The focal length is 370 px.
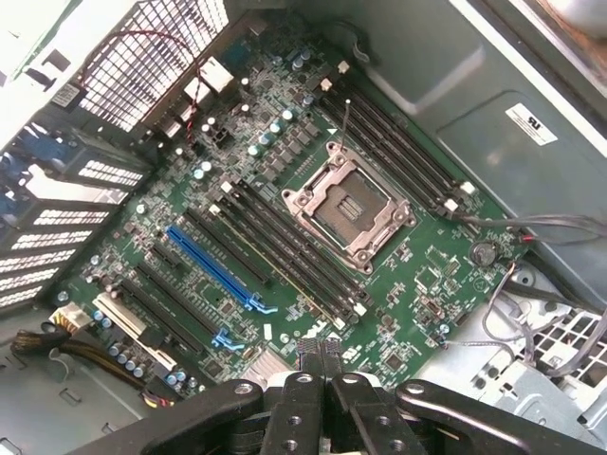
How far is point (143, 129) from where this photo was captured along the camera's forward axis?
287 millimetres

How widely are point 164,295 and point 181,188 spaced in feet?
0.30

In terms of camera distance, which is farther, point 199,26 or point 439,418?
point 199,26

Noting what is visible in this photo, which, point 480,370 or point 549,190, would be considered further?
point 480,370

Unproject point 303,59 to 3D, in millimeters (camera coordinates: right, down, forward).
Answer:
(1, -145, 312)

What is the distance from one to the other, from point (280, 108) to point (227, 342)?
7.99 inches

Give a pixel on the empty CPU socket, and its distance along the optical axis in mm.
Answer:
[347, 204], 321 mm

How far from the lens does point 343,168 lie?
317mm

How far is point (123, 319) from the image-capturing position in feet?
1.00

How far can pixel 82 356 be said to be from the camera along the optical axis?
11.81 inches

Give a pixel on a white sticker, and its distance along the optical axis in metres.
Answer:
[531,122], 0.217 metres

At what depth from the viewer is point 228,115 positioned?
1.040ft

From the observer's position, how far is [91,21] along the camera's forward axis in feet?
0.54

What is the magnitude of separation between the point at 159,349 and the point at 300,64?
0.26 m

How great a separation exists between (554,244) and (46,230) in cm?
38.3

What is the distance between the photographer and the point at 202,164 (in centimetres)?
31.1

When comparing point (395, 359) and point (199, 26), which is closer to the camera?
point (199, 26)

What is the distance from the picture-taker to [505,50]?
0.17 metres

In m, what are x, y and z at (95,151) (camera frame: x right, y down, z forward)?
(-0.124, -0.048, 0.221)
